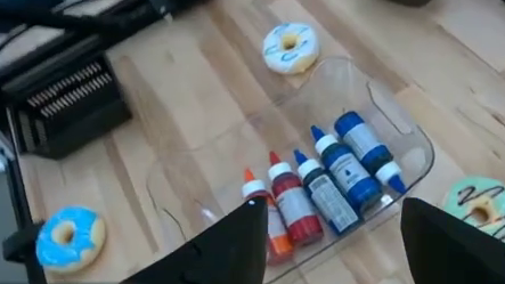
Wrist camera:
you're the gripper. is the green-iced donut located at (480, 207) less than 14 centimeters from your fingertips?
no

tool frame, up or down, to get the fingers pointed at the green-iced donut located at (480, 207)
down

